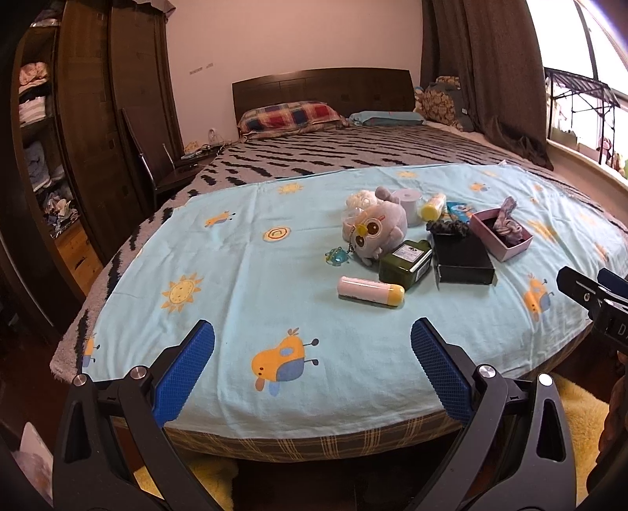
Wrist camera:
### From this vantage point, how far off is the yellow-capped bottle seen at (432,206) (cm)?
Around 33.8 cm.

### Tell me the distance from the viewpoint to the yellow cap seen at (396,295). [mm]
Maybe 219 mm.

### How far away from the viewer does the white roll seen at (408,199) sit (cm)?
About 33.1 cm from the camera.

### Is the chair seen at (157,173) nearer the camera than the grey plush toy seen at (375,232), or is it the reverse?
Pretty sure it's the grey plush toy.

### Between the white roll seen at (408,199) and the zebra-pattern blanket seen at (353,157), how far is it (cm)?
Around 45.6 cm.

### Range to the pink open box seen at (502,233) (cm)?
Roughly 26.1 cm from the viewpoint.

